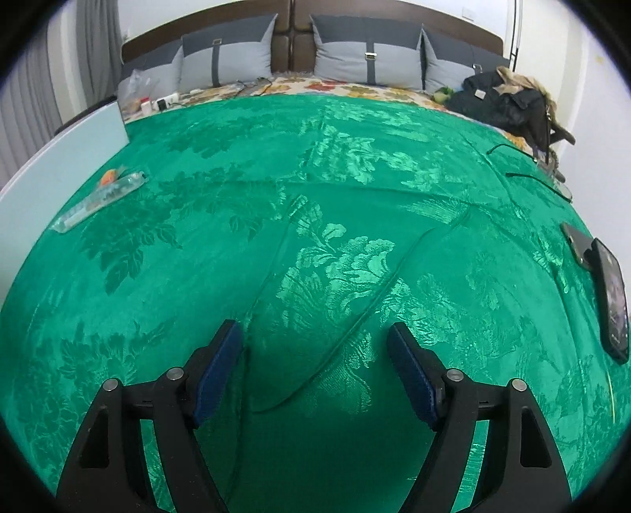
Is point (114, 219) in excess of 36 centimeters from the lens?
no
For my depth test, please say which of point (111, 186) and point (313, 312) is the farther object.
point (111, 186)
how about point (406, 191), is it farther than 40 centimeters from the camera
no
